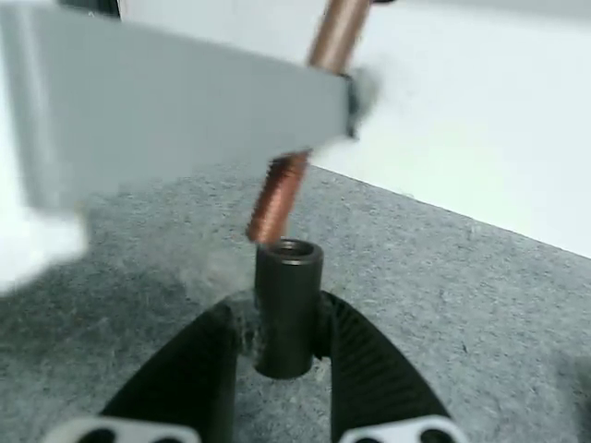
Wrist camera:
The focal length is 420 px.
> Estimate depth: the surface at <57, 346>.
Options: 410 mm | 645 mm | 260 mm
260 mm
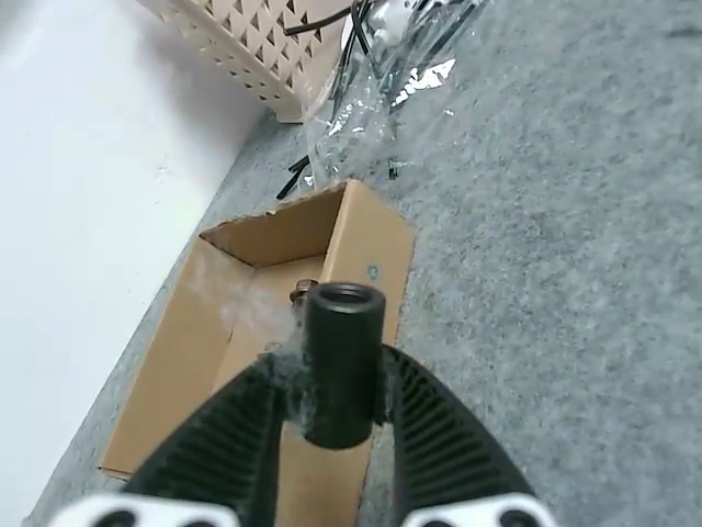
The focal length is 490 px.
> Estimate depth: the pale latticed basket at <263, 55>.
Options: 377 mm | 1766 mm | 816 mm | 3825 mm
377 mm
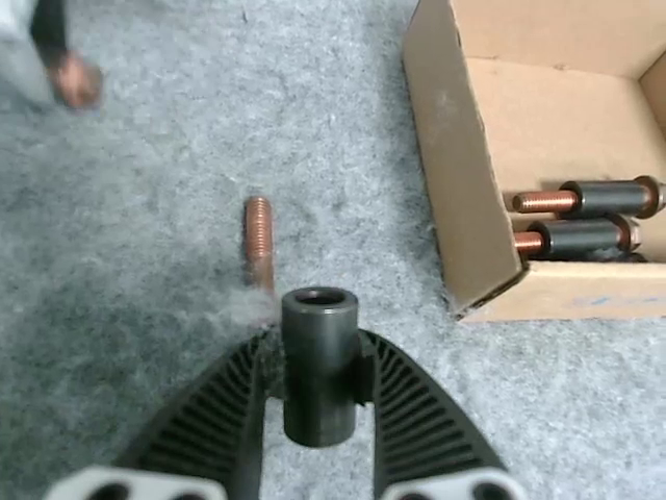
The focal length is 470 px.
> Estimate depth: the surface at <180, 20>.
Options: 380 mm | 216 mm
216 mm
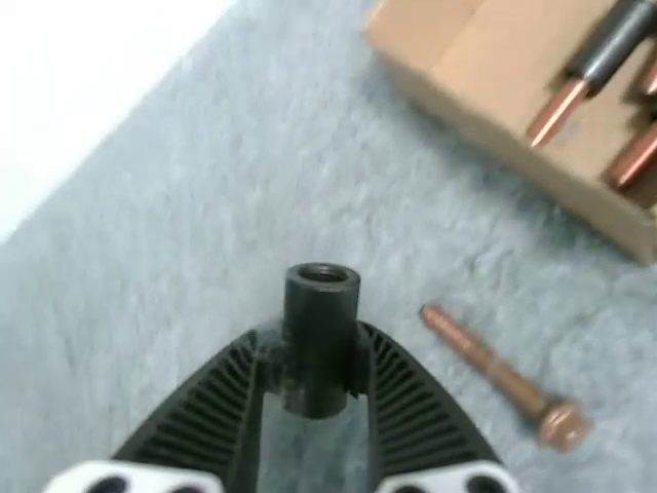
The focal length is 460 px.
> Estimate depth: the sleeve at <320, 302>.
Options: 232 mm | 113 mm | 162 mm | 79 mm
113 mm
